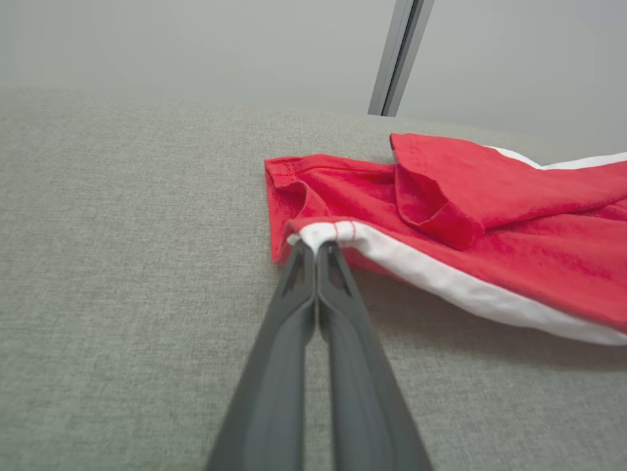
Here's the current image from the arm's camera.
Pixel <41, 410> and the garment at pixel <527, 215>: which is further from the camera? Probably the garment at pixel <527, 215>.
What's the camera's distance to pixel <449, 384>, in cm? Depth: 13.3 cm.
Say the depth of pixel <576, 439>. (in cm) 12.4 cm, roughly.
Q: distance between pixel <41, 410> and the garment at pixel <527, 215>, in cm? approx 23.5 cm
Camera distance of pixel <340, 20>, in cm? 53.4 cm, roughly.
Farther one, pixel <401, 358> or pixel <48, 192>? pixel <48, 192>
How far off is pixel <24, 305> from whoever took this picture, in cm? Depth: 13.5 cm.
